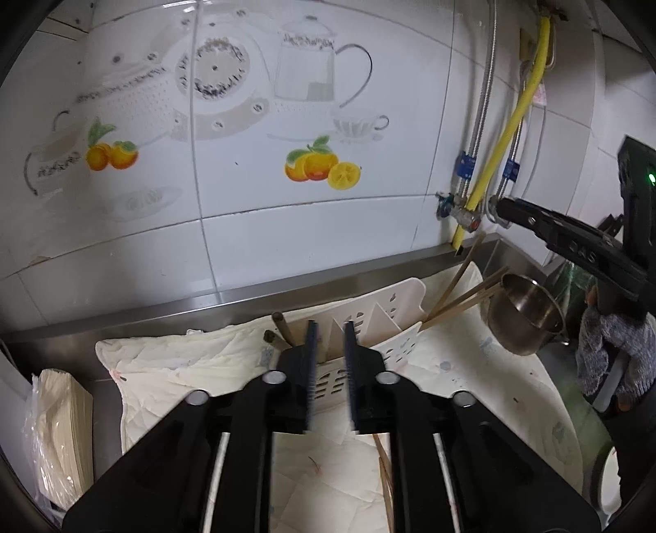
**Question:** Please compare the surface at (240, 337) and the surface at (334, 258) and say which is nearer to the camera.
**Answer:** The surface at (240, 337).

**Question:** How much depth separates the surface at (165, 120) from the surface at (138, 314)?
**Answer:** 8.8 cm.

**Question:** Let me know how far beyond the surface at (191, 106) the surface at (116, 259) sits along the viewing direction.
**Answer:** 4.4 cm.

